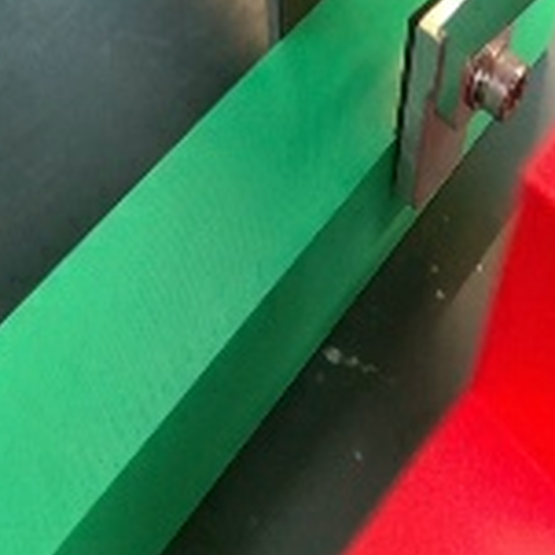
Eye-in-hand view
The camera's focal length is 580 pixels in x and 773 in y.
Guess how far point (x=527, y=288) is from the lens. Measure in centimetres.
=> 5.3 centimetres
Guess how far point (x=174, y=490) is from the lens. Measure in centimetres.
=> 13.1 centimetres
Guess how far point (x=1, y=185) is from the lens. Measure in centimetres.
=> 15.0 centimetres
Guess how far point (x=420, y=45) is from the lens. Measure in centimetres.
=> 10.9 centimetres
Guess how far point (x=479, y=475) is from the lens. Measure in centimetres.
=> 6.9 centimetres
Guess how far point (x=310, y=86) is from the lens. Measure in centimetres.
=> 14.0 centimetres
